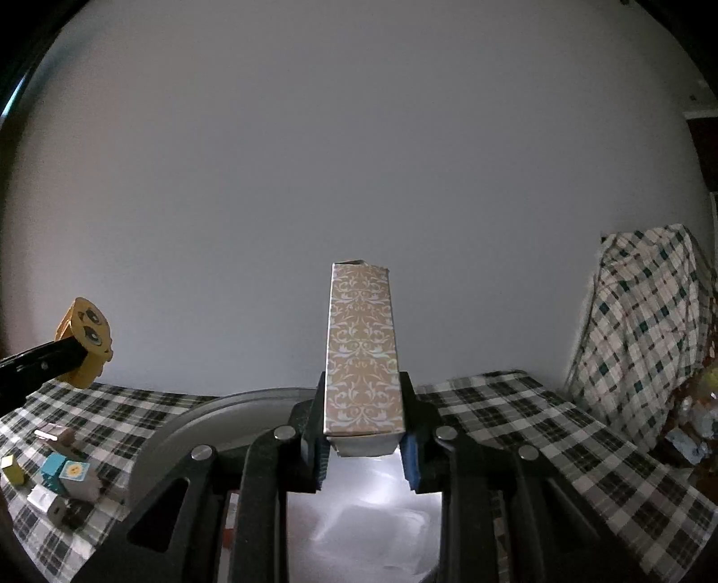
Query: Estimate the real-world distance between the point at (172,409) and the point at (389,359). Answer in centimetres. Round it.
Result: about 40 centimetres
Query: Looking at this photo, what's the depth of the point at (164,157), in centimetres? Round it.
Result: about 29 centimetres
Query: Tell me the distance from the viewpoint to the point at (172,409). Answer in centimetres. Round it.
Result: about 32 centimetres
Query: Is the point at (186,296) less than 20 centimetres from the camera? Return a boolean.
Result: false
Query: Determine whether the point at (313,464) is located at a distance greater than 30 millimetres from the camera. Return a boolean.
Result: true
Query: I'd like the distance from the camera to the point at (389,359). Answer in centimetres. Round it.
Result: about 9 centimetres
